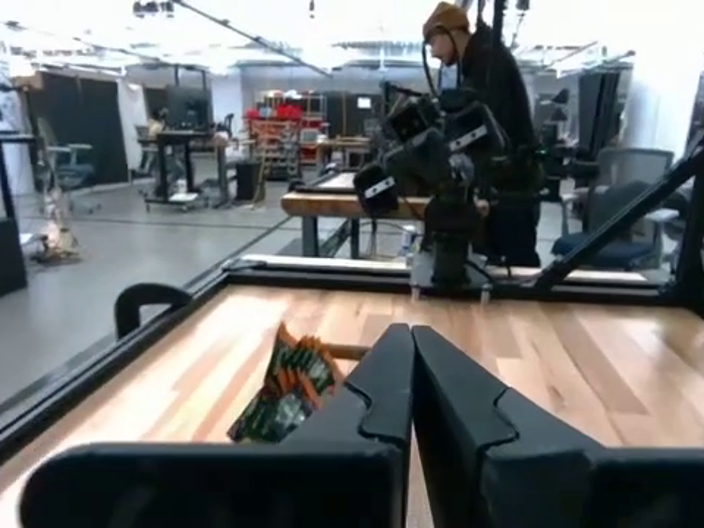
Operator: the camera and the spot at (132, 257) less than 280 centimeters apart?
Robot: no
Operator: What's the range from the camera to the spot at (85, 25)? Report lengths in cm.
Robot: 509.3
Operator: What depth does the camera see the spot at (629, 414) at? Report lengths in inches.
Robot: 17.1
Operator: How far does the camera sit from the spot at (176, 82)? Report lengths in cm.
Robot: 527.5
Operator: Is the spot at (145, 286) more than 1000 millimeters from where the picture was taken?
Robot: no
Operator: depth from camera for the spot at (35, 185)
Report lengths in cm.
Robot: 485.4
